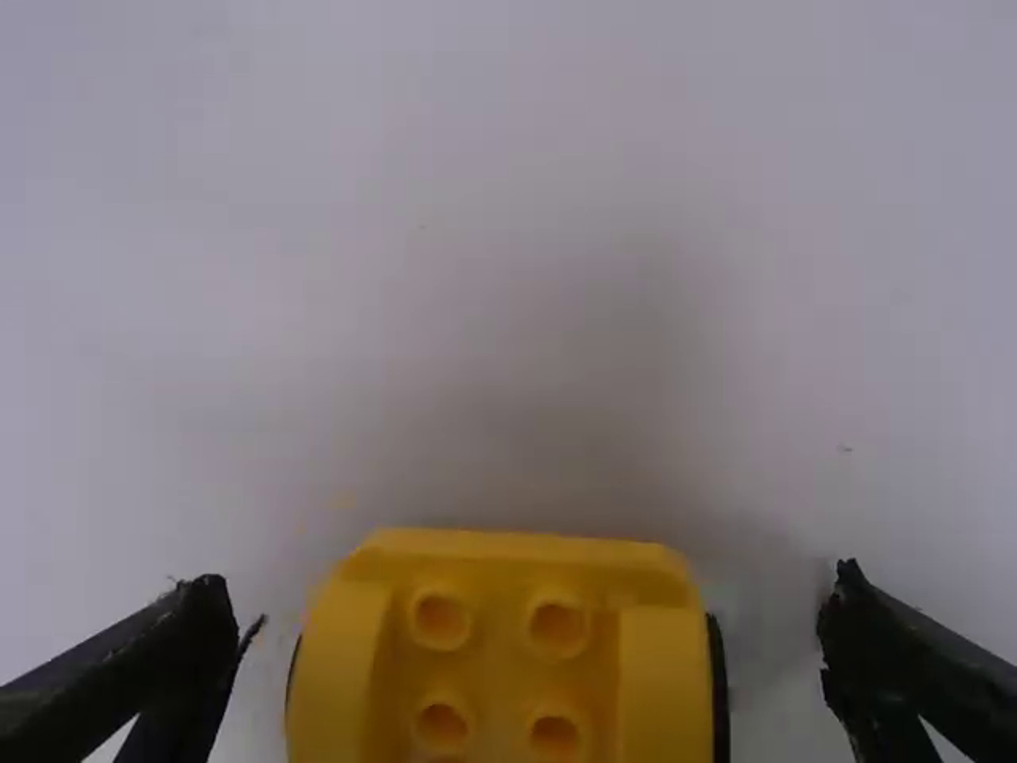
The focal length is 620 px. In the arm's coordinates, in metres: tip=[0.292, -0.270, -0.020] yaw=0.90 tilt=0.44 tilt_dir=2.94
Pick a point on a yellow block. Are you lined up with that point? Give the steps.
Yellow block: pixel (501, 658)
Going straight down, the gripper lands at: (525, 612)
Gap right in the picture ≈ -0.001 m
Gap up in the picture ≈ -0.003 m
Picture right, in the arm's axes = (cos(yaw), sin(yaw)) = (cos(0.90), sin(0.90)) = (0.622, 0.783)
Picture up, in the arm's axes = (-sin(yaw), cos(yaw)) = (-0.783, 0.622)
Move = gap right · picture right + gap up · picture up = -0.001 · (0.622, 0.783) + (-0.003) · (-0.783, 0.622) = (0.002, -0.003) m
Target = tip + move = (0.292, -0.270) + (0.002, -0.003) = (0.294, -0.273) m
Length of the move = √(0.002² + (-0.003)²) = 0.004 m
Lined up (within 0.02 m)? 0.004 < 0.02, so yes
